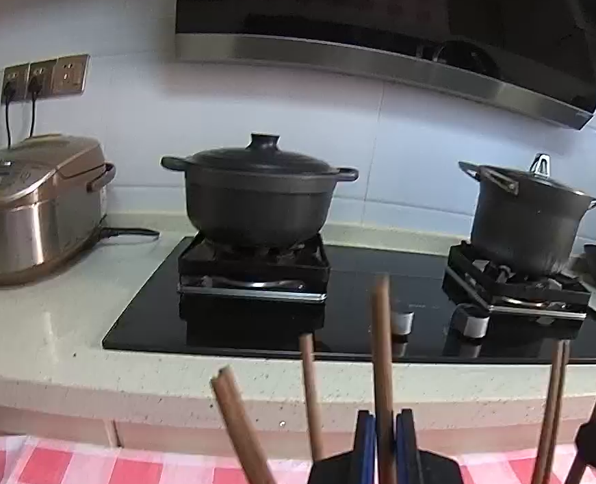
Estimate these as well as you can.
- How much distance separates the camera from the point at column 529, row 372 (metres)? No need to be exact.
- 0.44 m
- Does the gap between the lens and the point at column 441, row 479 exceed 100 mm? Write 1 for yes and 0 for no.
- 0
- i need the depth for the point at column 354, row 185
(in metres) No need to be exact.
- 0.93 m
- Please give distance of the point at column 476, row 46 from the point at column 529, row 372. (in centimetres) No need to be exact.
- 62 cm
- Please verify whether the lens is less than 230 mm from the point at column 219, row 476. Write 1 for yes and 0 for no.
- 0
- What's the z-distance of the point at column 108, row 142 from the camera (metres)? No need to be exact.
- 0.89 m
